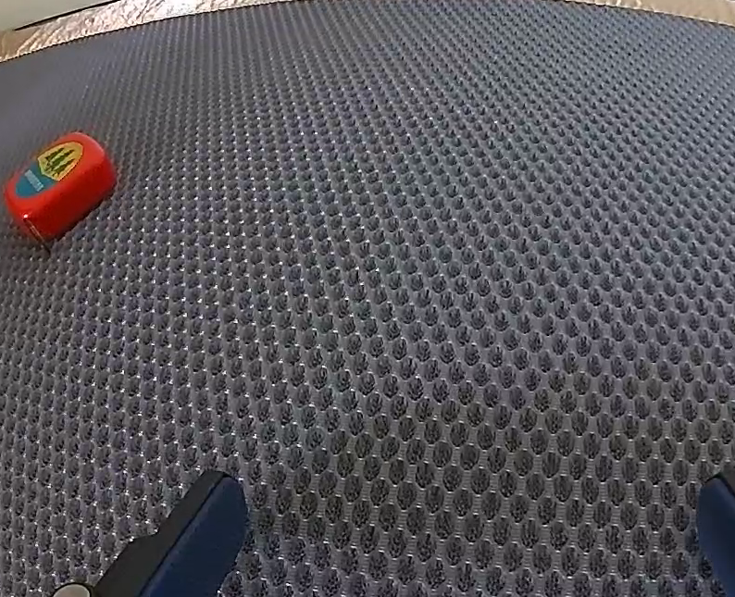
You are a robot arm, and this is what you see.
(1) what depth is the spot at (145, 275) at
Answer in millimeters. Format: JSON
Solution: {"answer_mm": 177}
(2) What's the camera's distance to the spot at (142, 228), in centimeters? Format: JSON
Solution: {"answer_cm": 19.5}
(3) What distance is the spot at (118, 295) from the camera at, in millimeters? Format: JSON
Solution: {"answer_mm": 173}
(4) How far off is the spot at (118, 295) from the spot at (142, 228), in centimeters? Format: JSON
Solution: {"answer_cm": 3.3}
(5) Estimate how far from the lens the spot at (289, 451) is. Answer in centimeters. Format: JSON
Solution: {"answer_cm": 13.0}
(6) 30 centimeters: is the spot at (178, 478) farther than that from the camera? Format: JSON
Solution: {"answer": false}
